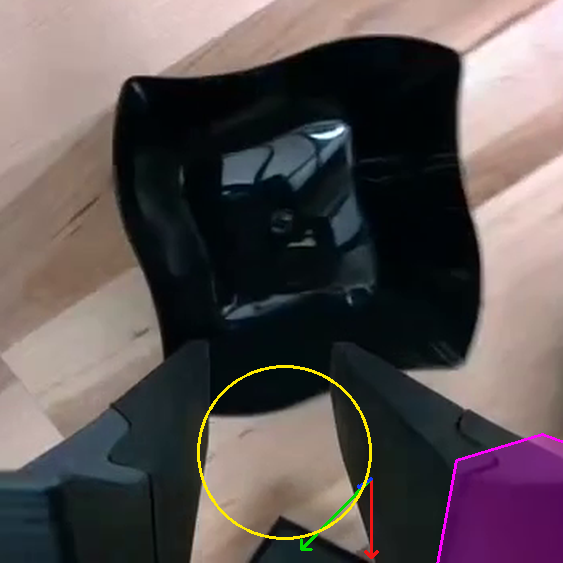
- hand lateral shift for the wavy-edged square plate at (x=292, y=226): 0.6 centimetres to the right.
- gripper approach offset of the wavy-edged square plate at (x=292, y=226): 4.0 centimetres.
